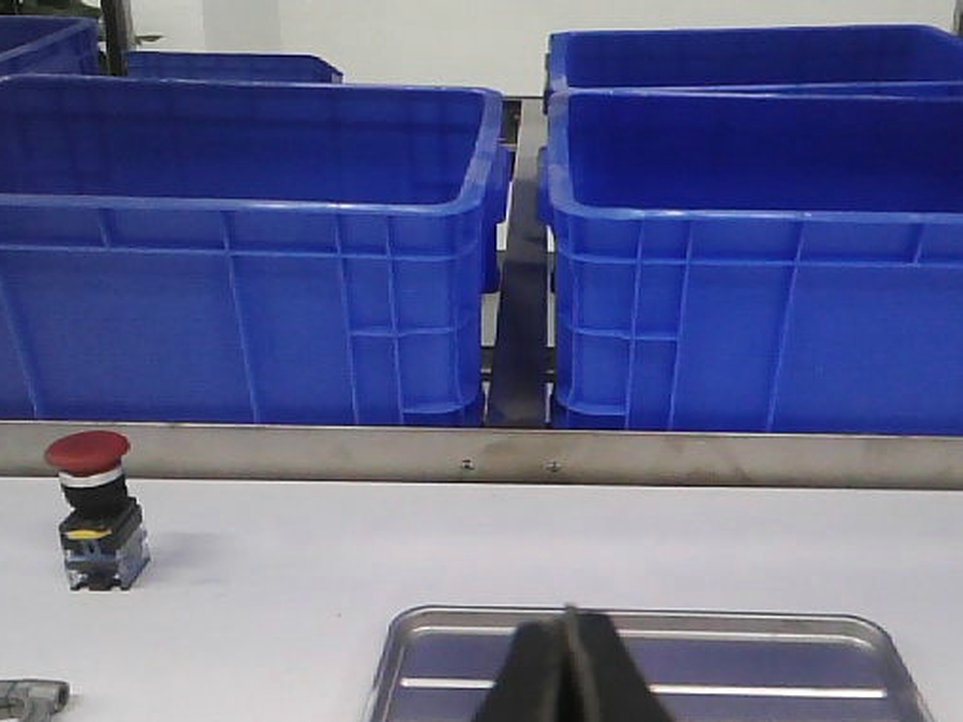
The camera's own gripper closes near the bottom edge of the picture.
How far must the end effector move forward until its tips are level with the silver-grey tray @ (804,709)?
9.5 inches.

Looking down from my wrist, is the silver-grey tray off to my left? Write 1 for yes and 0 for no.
0

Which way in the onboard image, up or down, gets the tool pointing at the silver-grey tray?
Down.

